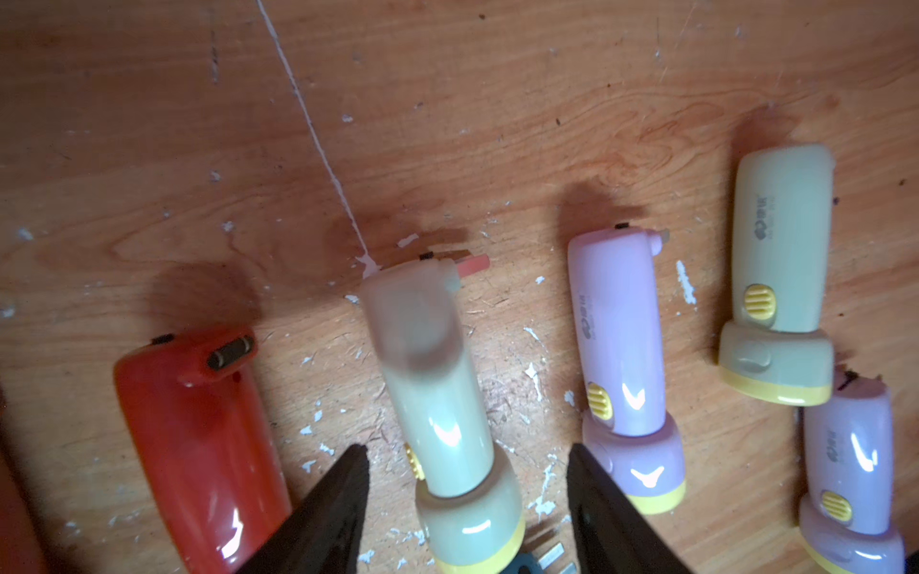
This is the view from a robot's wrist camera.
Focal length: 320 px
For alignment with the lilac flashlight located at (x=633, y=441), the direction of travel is right.
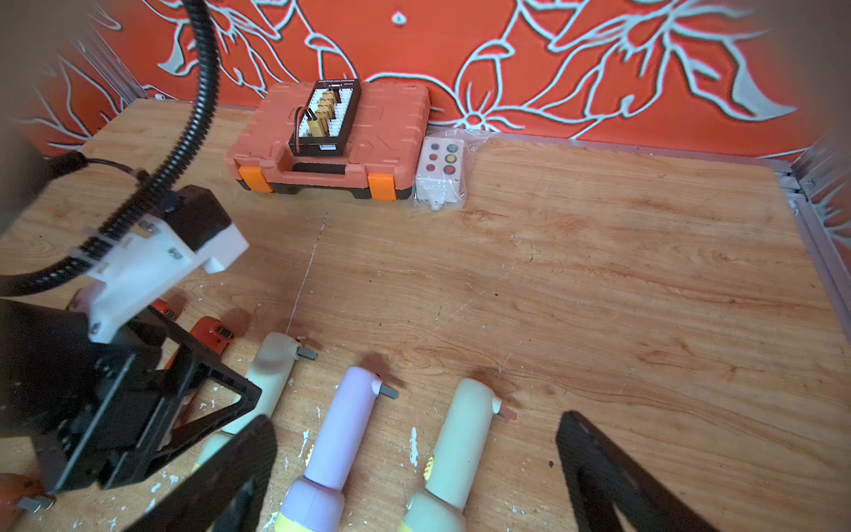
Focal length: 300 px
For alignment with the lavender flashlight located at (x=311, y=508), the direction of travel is left.
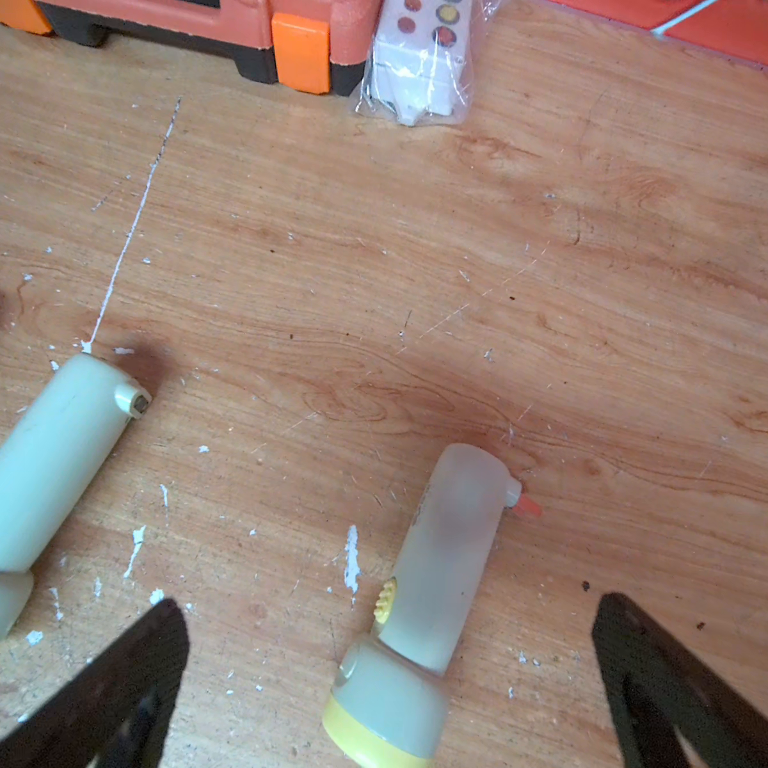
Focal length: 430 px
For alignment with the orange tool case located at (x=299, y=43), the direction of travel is left.
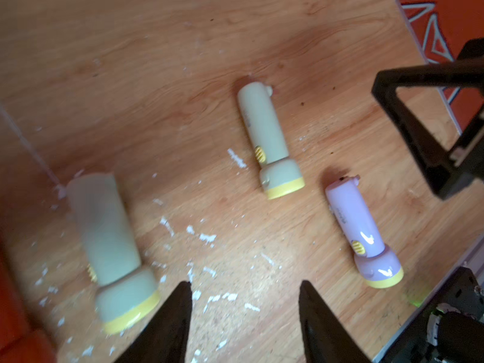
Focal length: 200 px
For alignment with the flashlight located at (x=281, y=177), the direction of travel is right.
